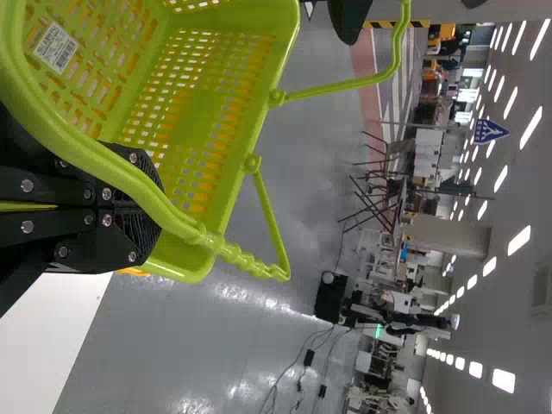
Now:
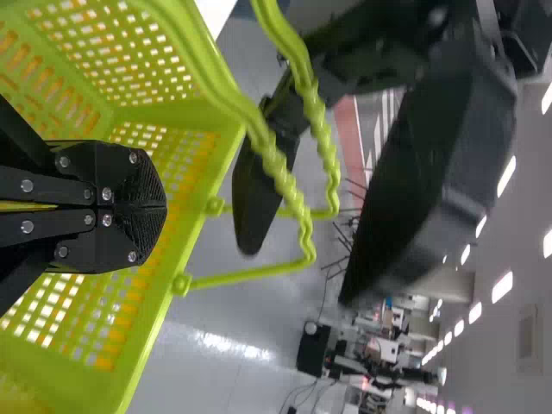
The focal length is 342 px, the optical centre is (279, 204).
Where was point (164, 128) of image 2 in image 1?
[220, 32]
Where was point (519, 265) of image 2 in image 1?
[538, 220]
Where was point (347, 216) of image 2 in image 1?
[363, 170]
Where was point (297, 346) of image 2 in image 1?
[314, 294]
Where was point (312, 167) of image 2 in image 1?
[330, 119]
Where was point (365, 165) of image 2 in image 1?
[382, 118]
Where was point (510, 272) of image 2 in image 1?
[527, 227]
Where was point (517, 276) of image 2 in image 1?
[536, 230]
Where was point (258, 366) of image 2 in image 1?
[278, 311]
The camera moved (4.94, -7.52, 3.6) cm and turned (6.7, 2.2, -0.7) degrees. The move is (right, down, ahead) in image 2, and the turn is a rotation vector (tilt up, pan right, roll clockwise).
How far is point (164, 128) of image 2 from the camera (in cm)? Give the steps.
Match in image 1: (220, 32)
Lens distortion: small
Without the rotation = (220, 32) rotated by (-6.7, -2.2, 0.7) degrees = (211, 78)
Shift in y = 78 - 128 = -50 px
Pixels from centre = 78 - 204 = -126 px
Depth = (focal length × move down - pixels from centre × move ahead) / shift = (342 × (-7.52) - (-126) × 3.6) / (-50) = (-2571.84 - (-453.6)) / (-50) = -2118.24 / (-50) = 42.4 cm
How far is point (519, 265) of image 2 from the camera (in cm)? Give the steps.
Match in image 1: (538, 220)
Lens distortion: small
Without the rotation = (538, 220) rotated by (-6.7, -2.2, 0.7) degrees = (521, 263)
Shift in x = 521 - 519 = 2 px, too small to triangulate
Depth by eye ≈ 519.8 cm
